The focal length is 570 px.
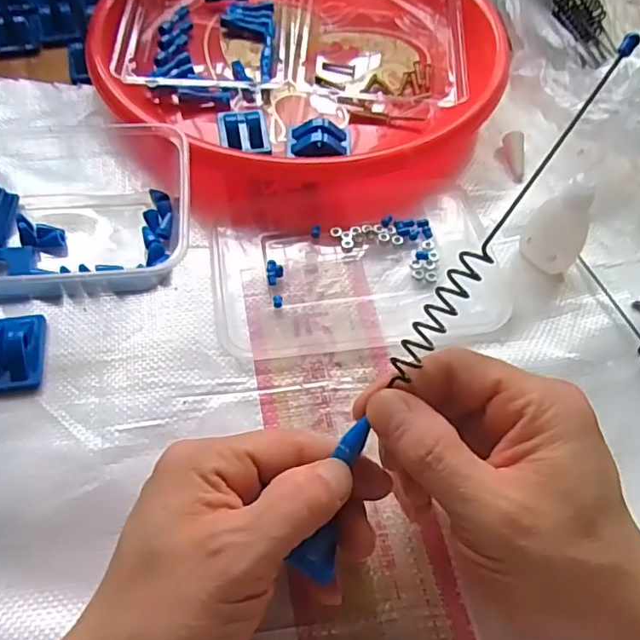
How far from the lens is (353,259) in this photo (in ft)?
1.157

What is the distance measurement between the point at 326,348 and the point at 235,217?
0.369 feet

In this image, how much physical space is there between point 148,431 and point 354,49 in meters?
0.351

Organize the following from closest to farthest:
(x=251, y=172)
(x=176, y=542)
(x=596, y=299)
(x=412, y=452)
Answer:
1. (x=176, y=542)
2. (x=412, y=452)
3. (x=596, y=299)
4. (x=251, y=172)

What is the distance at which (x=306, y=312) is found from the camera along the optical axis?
1.094 feet

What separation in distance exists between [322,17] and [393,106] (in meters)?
0.127

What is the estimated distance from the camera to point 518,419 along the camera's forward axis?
21.0 centimetres

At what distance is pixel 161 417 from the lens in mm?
291

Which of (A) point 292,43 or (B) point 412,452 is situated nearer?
(B) point 412,452

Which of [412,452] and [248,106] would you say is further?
[248,106]

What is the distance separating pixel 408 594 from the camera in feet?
0.826

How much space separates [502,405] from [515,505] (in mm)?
38

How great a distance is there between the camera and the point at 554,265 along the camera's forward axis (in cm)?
34.9

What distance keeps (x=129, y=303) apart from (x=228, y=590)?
202mm

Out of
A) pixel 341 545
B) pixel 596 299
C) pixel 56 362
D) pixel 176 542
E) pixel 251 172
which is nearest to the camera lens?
pixel 176 542

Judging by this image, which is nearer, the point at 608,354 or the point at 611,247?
the point at 608,354

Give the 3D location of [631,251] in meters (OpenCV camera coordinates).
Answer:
(0.201, -0.044, 0.377)

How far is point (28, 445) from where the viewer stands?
0.281 m

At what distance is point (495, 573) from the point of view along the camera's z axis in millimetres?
194

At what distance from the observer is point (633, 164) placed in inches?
16.08

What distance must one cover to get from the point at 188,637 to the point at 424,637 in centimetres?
11.8

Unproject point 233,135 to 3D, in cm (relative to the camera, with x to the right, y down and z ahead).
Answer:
(-6.0, -12.7, 39.5)

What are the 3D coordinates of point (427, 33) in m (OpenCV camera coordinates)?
(0.088, -0.236, 0.479)
